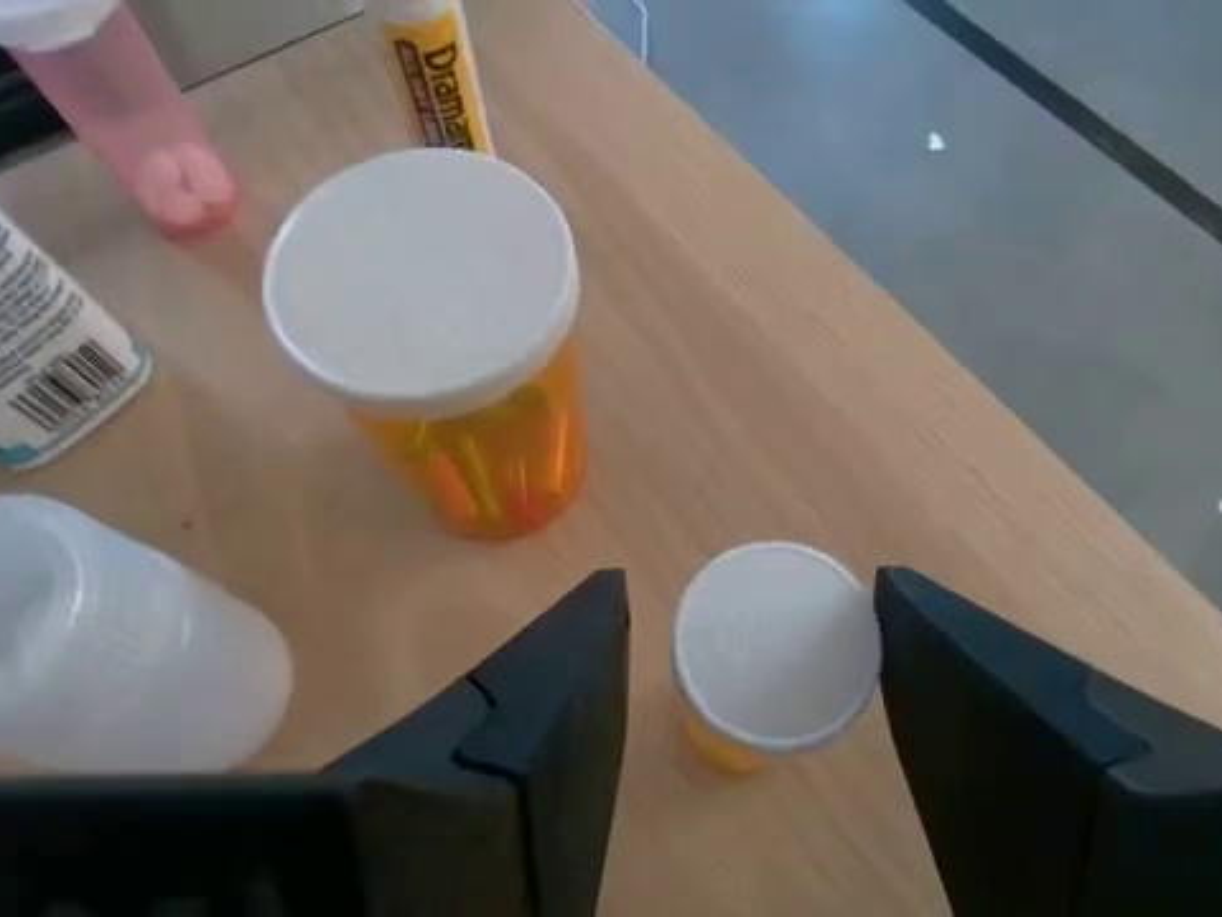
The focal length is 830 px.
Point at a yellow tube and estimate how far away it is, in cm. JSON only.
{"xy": [436, 80], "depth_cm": 16.8}
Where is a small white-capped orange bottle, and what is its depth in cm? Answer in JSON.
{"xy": [777, 661], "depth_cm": 10.0}
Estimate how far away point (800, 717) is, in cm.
9.7
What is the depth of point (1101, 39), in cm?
171.7
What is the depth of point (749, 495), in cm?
18.0
